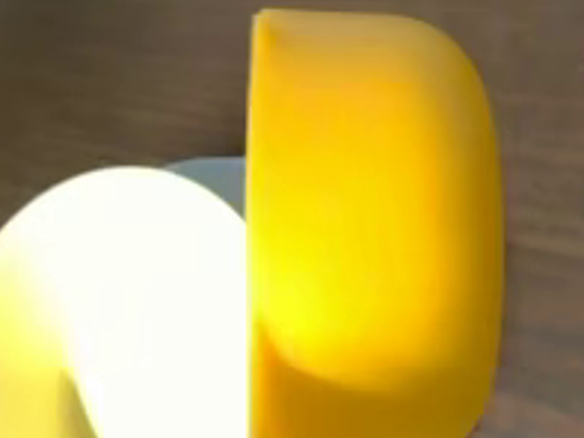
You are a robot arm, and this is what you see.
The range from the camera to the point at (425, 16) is 33.5 centimetres.
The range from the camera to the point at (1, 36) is 42.7 centimetres.
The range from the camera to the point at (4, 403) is 29.0 centimetres.
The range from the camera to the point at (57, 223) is 28.1 centimetres.
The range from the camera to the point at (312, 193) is 10.0 centimetres.
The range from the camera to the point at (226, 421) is 27.7 centimetres.
